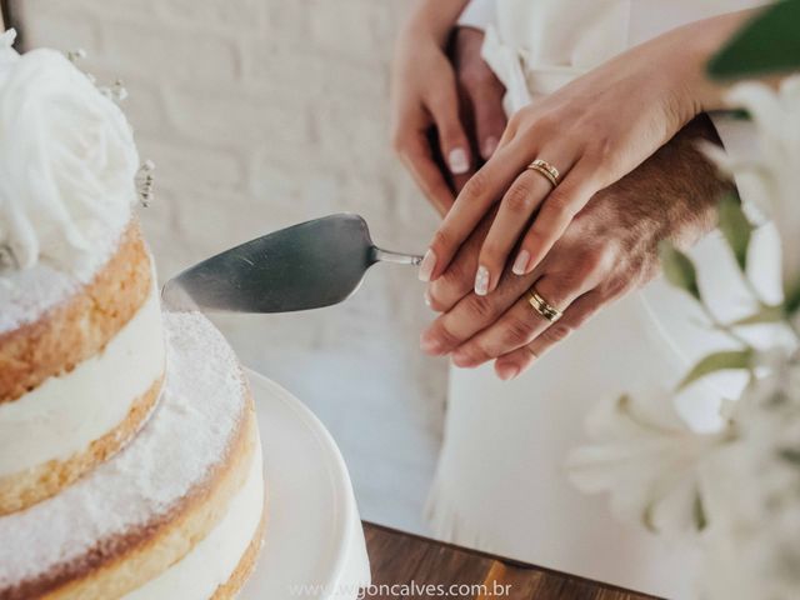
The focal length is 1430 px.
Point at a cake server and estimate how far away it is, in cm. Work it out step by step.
Location: (284, 269)
Edges: (161, 296), (419, 256)
Size in pixels = sqrt((419 - 161)**2 + (296 - 256)**2) = 261 px
Physical size ~ 15.5 cm
Distance = focal length * physical size / size in pixels = 1430 * 15.5 / 261 = 84.9 cm
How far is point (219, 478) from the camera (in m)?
0.718
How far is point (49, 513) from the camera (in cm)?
68.1
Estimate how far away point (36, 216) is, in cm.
64.3
